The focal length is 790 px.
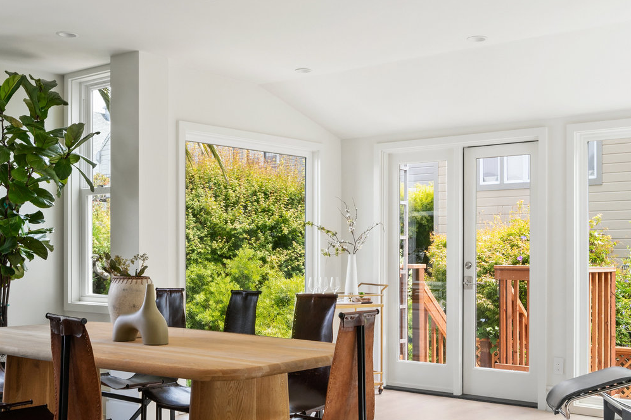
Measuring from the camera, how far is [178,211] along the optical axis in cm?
576

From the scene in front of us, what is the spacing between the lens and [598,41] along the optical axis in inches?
193

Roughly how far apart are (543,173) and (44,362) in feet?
12.4

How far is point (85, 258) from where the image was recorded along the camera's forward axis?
6.17 meters

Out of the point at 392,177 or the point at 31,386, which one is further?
the point at 392,177

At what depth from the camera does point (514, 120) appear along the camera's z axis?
6.05 metres

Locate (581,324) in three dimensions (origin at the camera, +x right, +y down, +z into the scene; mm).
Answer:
(1965, 842, 5659)

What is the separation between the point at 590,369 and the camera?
18.9ft

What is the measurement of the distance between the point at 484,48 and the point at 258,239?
2738 mm

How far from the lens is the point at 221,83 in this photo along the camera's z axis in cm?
623

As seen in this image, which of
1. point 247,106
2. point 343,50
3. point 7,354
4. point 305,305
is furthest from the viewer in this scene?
point 247,106

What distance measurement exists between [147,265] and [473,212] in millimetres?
2632

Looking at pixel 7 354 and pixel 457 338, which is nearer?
pixel 7 354

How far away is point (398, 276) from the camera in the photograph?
22.2ft

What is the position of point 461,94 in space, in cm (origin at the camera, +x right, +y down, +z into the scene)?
(110, -86, 591)

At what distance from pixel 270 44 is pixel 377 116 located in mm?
1575

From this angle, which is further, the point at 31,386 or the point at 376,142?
the point at 376,142

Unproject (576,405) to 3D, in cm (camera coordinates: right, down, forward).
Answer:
(194, 145, 566)

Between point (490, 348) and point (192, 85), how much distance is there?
311cm

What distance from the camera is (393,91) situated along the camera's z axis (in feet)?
20.2

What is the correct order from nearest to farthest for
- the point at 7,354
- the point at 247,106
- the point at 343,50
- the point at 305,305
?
the point at 7,354, the point at 305,305, the point at 343,50, the point at 247,106

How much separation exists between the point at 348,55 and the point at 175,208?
165 cm

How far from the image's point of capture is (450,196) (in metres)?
6.48
